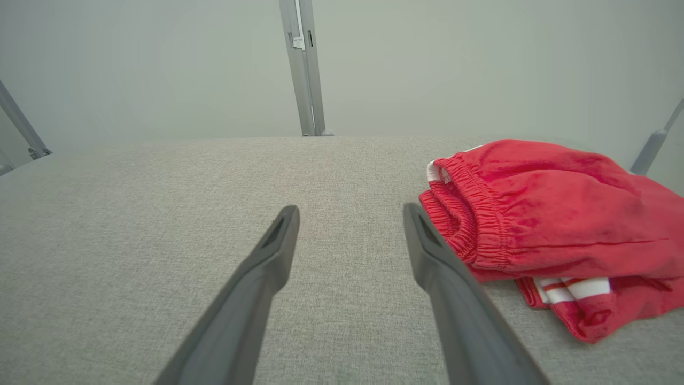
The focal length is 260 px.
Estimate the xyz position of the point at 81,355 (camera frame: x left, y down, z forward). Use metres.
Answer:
(0.185, 0.115, 0.175)

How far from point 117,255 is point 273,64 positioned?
0.594 metres

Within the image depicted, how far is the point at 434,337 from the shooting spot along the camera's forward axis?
0.560 feet

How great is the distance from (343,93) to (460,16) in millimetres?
321

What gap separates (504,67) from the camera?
63.3 cm

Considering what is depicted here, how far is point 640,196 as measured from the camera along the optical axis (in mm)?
187

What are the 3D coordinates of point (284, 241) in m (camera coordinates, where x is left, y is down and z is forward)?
(0.020, 0.017, 0.088)

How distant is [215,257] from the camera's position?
9.10 inches

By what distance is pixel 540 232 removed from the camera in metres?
0.162

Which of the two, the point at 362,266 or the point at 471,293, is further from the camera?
the point at 362,266

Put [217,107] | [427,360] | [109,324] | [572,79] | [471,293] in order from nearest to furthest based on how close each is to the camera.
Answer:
[471,293]
[427,360]
[109,324]
[572,79]
[217,107]

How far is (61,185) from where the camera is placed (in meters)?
0.366

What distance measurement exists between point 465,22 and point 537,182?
567 mm

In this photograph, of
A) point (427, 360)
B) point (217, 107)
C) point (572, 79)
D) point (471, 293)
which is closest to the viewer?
point (471, 293)

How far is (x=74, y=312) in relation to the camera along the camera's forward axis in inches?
7.86

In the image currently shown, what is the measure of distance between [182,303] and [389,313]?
0.156 metres

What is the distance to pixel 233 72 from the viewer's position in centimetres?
70.6

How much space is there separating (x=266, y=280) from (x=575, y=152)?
27.0 centimetres

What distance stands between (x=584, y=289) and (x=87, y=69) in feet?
3.766

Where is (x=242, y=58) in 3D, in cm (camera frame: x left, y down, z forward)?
(26.3, -35.0, 68.2)

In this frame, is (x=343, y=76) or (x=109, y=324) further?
(x=343, y=76)

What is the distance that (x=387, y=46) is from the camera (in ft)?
2.089

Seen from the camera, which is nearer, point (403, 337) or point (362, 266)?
point (403, 337)
